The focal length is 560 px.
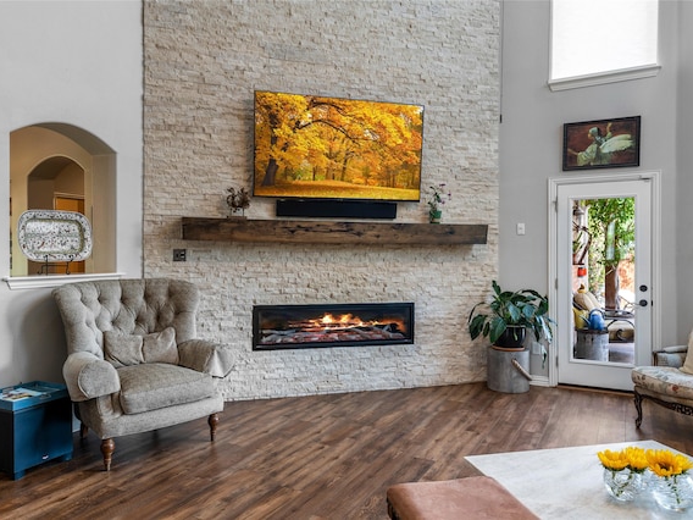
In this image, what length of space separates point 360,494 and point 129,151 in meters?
3.24

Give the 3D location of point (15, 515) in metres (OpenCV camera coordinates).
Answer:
(-1.64, 1.27, 2.73)

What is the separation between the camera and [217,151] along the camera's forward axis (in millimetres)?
4859

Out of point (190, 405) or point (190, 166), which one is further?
point (190, 166)

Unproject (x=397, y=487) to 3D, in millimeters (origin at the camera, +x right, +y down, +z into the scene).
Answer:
(194, 876, 2149)

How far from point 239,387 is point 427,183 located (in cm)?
261

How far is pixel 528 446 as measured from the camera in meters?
3.73

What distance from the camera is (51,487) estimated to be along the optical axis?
3.06m

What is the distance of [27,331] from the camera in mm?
3671

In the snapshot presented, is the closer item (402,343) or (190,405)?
(190,405)

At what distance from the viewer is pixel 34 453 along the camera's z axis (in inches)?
128

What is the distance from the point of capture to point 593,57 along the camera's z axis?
5381 mm

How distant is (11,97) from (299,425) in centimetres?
300

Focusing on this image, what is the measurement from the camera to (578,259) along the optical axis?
5359 mm

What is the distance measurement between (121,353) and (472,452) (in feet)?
8.13

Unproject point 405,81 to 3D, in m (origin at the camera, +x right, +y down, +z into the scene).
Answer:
(0.57, -1.72, 5.38)

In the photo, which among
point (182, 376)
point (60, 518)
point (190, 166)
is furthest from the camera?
point (190, 166)

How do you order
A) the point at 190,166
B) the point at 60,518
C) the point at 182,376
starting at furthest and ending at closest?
the point at 190,166
the point at 182,376
the point at 60,518

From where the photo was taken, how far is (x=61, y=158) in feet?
22.1

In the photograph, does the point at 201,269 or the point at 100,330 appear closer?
the point at 100,330

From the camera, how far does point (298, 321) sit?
5116 millimetres

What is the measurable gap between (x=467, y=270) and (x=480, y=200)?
2.33 feet

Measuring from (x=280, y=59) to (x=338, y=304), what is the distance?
230 cm
